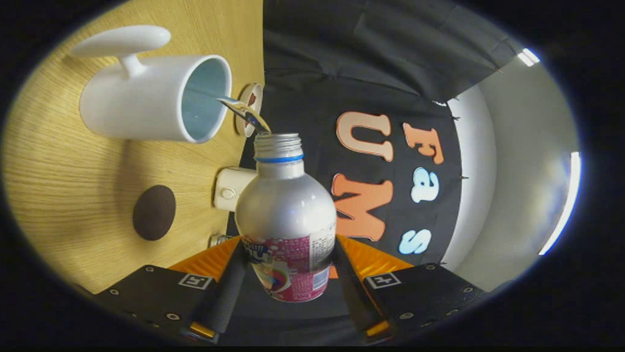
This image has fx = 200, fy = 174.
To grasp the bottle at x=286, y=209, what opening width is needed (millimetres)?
approx. 60 mm
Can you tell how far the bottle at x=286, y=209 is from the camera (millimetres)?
approx. 101 mm
